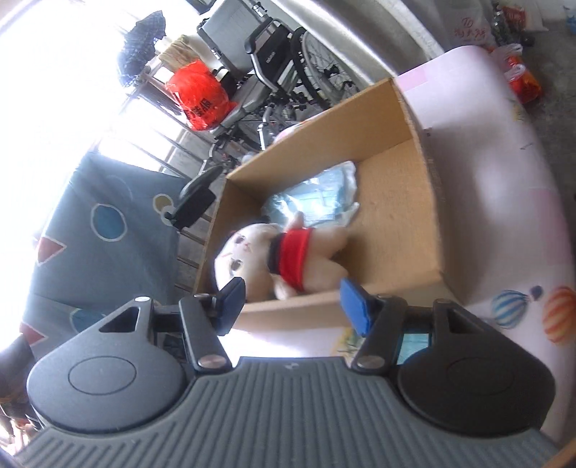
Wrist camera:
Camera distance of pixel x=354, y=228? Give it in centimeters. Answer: 41
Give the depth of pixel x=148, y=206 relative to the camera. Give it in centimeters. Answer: 145
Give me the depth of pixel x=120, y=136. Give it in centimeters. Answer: 138
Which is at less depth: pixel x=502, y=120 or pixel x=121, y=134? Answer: pixel x=502, y=120
